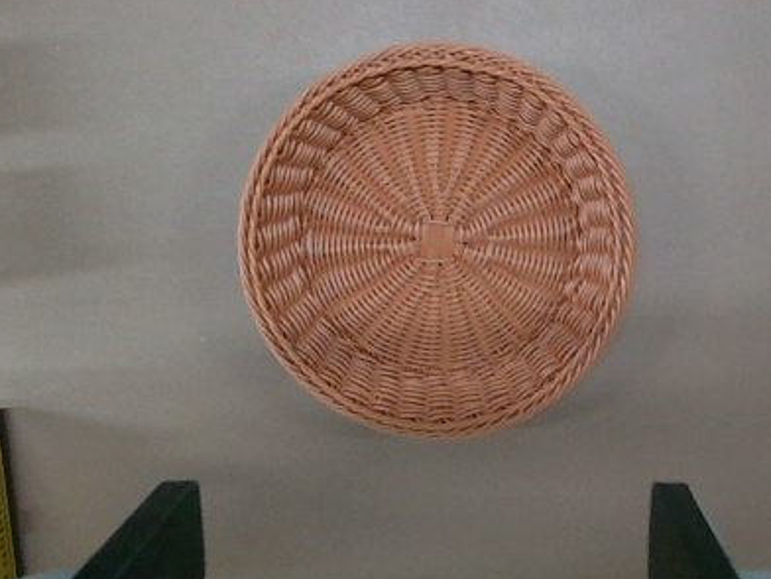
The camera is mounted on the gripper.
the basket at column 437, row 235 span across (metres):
0.29
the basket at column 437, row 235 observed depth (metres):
0.60
